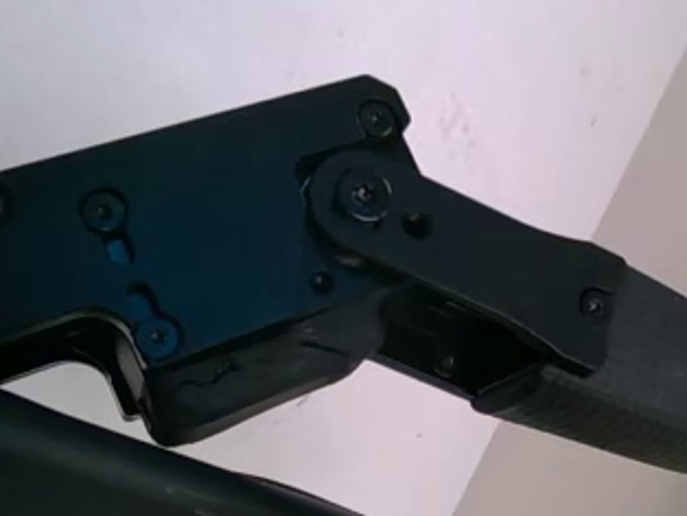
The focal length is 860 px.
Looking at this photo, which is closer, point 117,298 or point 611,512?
point 117,298

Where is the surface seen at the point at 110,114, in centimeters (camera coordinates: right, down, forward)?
(-6.2, -3.8, 24.2)

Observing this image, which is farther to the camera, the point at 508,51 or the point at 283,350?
the point at 508,51

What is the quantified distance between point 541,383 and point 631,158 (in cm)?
43.8

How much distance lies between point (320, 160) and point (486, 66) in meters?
0.29

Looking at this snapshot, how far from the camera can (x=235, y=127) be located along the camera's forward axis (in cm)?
8.4

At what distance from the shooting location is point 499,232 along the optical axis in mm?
88

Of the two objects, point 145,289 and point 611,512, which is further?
point 611,512

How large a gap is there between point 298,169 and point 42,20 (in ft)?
0.53

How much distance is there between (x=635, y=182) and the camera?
1.608 ft

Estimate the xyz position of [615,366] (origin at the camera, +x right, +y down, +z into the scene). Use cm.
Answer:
(2.9, 1.2, 9.0)

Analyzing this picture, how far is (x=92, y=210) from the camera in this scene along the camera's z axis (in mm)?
78

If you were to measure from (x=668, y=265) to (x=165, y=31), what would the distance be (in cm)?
32.4

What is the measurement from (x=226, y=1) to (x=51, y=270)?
0.20 meters

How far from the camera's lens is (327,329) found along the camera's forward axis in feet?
0.28

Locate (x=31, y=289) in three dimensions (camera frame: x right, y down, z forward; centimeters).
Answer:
(-2.6, 0.3, 7.5)

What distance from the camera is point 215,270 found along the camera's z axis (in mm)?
80

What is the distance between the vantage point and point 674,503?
422 millimetres

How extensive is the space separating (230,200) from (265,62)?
0.20 m

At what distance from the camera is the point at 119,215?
7.9 cm

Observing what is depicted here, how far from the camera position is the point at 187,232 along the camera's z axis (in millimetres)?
80
